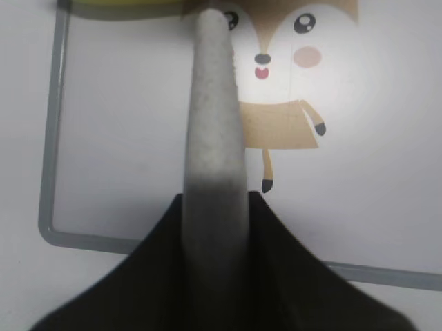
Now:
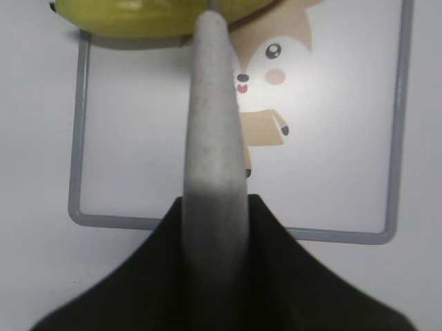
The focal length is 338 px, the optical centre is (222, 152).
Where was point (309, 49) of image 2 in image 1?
[355, 22]
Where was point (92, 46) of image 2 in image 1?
[72, 17]
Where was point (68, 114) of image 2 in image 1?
[42, 104]
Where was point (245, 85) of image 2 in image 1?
[266, 68]
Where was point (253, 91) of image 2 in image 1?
[277, 76]
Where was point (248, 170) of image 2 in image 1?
[270, 181]
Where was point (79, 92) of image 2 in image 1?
[55, 76]
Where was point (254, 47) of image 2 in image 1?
[279, 18]
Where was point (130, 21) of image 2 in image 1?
out of view
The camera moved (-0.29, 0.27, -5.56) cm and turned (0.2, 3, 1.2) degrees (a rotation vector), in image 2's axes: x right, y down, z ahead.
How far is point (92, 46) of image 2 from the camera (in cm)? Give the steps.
In image 1: (72, 17)
Lens distortion: small
Without the rotation = (72, 17) rotated by (-0.2, -3, -1.2) degrees = (48, 18)
Disparity in x = 48 − 92 = -44 px
Pixels from centre = 48 − 222 = -174 px
Depth = (focal length × move right − pixels from centre × move ahead) / disparity = (338 × (-0.29) − (-174) × (-5.56)) / (-44) = (-98.02 − 967.44) / (-44) = -1065.46 / (-44) = 24.2 cm
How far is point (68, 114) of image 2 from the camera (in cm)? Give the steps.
In image 1: (42, 104)
Lens distortion: small
Without the rotation = (42, 104) rotated by (-0.2, -3, -1.2) degrees = (18, 108)
Disparity in x = 18 − 68 = -50 px
Pixels from centre = 18 − 222 = -204 px
Depth = (focal length × move right − pixels from centre × move ahead) / disparity = (338 × (-0.29) − (-204) × (-5.56)) / (-50) = (-98.02 − 1134.24) / (-50) = -1232.26 / (-50) = 24.6 cm
